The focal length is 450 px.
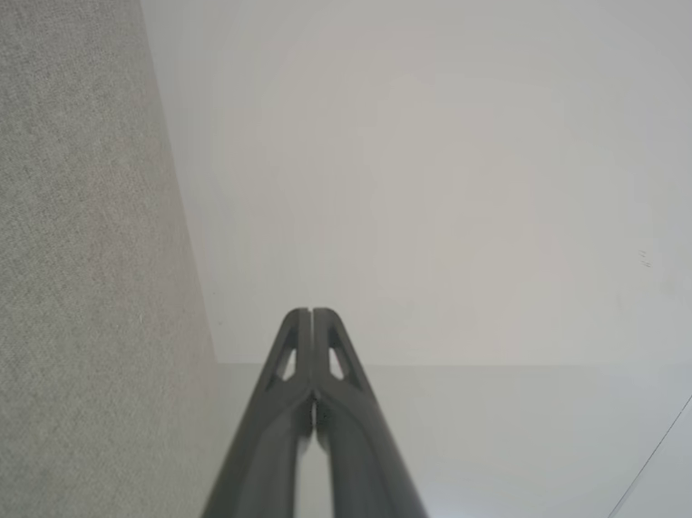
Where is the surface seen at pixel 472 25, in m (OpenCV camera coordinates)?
(0.143, -0.264, 0.498)

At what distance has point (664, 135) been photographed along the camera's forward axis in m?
0.53

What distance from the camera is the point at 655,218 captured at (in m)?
0.60

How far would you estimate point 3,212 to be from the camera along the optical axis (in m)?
0.17

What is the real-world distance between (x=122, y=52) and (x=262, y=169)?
323 millimetres

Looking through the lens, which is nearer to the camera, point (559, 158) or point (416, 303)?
point (559, 158)

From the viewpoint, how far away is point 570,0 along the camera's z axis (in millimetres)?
462

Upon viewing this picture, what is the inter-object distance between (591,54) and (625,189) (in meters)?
0.18

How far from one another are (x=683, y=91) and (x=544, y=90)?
148mm

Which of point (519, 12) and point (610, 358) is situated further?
point (610, 358)

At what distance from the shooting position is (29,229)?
18.0 centimetres

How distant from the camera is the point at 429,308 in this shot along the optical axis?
0.72 meters

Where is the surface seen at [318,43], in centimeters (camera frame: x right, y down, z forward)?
(-3.1, -25.3, 50.8)

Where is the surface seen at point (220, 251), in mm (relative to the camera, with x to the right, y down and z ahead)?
(-190, -12, 668)

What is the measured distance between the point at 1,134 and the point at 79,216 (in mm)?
60

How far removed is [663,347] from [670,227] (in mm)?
234

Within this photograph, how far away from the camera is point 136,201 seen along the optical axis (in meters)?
0.29

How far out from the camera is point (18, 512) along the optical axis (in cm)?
17.7

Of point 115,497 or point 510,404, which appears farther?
point 510,404

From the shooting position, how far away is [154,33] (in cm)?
49.3

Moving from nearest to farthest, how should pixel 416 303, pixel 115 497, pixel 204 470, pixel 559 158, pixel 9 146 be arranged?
pixel 9 146
pixel 115 497
pixel 204 470
pixel 559 158
pixel 416 303

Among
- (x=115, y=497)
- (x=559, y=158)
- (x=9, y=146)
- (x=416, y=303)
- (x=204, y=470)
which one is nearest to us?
(x=9, y=146)

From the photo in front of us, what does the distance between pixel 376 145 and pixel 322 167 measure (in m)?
0.08
